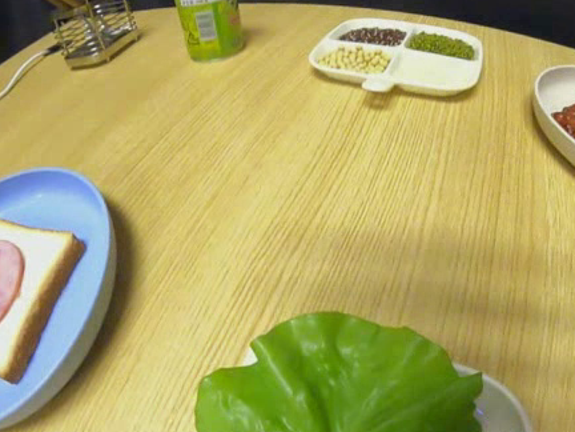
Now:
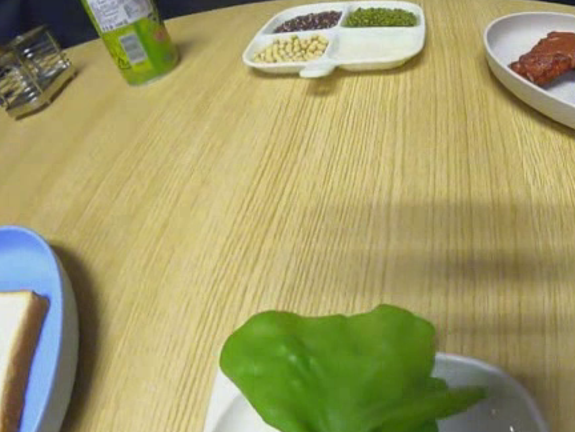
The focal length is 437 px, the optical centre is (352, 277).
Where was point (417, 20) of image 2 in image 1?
[475, 54]
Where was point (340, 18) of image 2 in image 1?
[404, 37]
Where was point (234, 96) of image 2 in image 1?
[294, 92]
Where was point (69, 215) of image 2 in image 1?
[117, 170]
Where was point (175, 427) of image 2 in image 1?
[191, 385]
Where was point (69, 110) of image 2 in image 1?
[128, 71]
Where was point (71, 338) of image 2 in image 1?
[108, 285]
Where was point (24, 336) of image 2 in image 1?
[55, 275]
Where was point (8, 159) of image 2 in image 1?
[58, 105]
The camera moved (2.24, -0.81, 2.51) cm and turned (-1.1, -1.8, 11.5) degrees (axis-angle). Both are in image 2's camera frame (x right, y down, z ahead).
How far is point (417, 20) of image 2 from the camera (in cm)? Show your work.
In image 1: (475, 54)
Lens distortion: too large to triangulate
Depth ≈ 33.2 cm
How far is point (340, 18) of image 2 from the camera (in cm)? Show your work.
In image 1: (404, 37)
Lens distortion: too large to triangulate
Depth ≈ 35.4 cm
